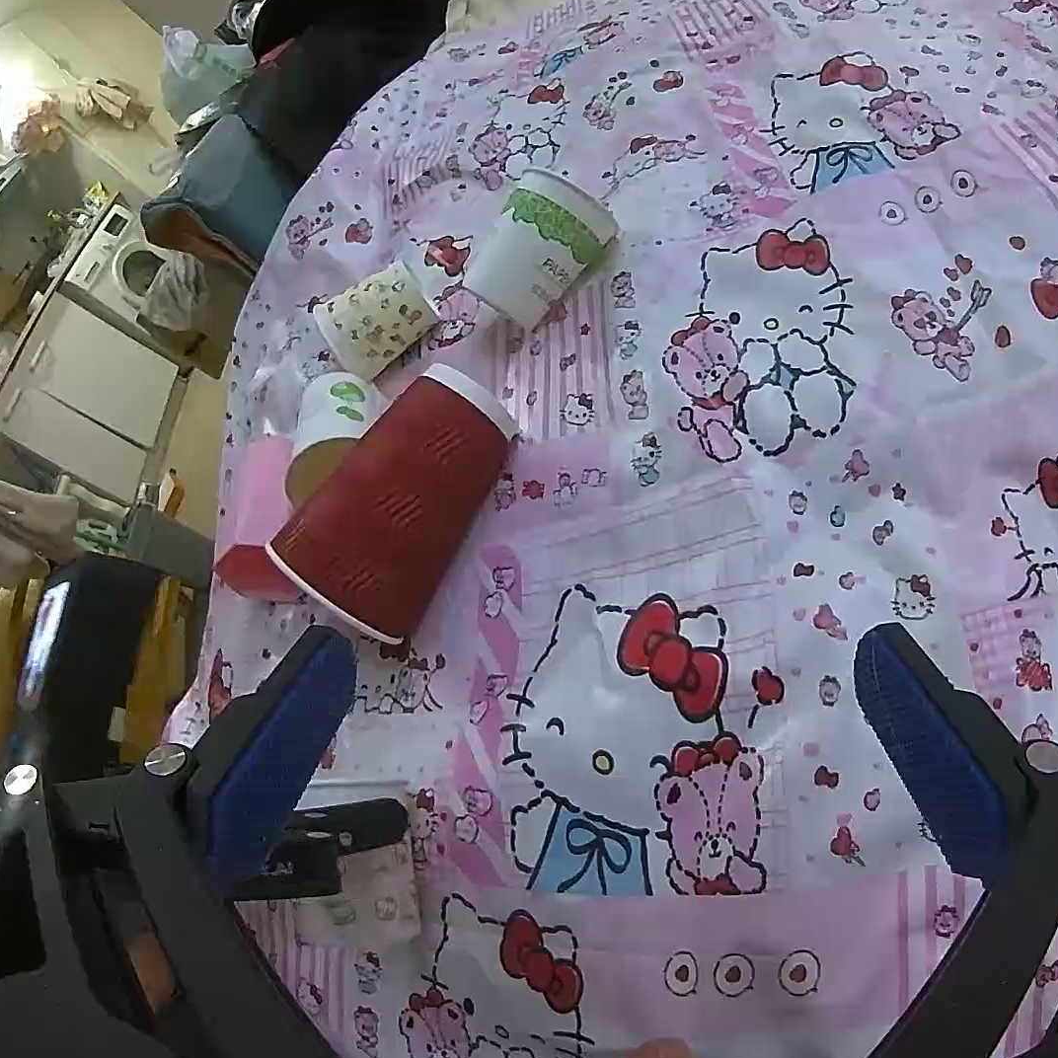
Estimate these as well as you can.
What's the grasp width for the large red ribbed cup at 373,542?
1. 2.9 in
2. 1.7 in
1
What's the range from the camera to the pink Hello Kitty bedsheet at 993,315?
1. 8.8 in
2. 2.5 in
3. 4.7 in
1
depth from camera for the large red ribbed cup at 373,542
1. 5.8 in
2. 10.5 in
2
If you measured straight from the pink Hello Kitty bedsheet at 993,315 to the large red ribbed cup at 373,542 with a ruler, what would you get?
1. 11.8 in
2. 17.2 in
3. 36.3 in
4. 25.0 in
1
